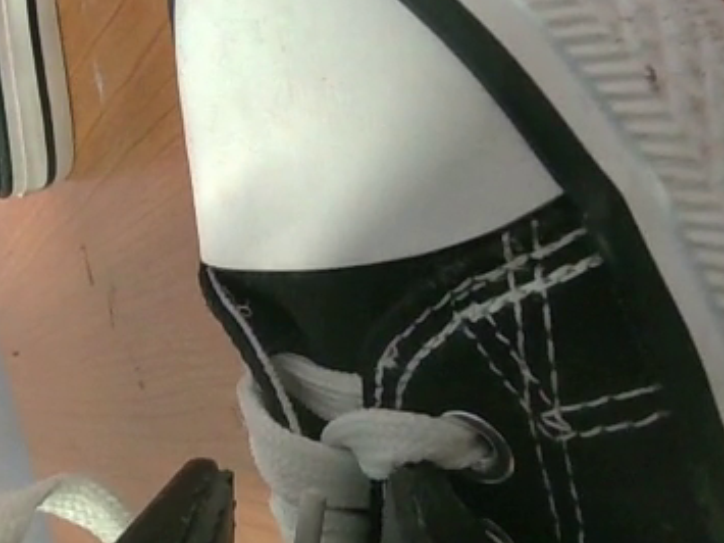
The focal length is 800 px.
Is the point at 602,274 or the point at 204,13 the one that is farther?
the point at 204,13

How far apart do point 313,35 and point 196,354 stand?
0.176 meters

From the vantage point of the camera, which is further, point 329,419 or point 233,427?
point 233,427

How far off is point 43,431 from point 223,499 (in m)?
0.494

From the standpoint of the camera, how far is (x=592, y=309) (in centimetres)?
7.5

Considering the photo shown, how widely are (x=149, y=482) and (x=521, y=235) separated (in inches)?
11.53

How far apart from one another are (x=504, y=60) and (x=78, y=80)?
0.237 metres

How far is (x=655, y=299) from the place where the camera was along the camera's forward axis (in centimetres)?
7.2

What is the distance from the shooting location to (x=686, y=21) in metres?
0.074

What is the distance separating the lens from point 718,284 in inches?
2.79

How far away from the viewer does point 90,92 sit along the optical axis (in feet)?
0.874

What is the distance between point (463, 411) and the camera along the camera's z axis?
0.088m

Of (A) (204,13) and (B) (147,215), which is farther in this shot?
(B) (147,215)

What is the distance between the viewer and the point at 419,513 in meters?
0.080

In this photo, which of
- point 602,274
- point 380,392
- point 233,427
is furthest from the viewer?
point 233,427

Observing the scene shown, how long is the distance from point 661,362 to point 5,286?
1.698 feet

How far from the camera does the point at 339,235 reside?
92 mm

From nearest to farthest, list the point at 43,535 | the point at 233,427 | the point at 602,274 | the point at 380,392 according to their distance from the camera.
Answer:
the point at 602,274, the point at 380,392, the point at 233,427, the point at 43,535

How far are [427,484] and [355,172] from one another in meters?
0.034

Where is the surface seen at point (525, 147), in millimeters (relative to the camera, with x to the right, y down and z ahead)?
(15, -12, 75)

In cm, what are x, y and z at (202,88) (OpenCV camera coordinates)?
(-2.1, -2.5, 10.5)

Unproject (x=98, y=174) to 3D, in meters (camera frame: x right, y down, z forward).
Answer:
(-0.096, -0.035, 0.284)

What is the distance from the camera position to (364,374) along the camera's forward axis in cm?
9.6
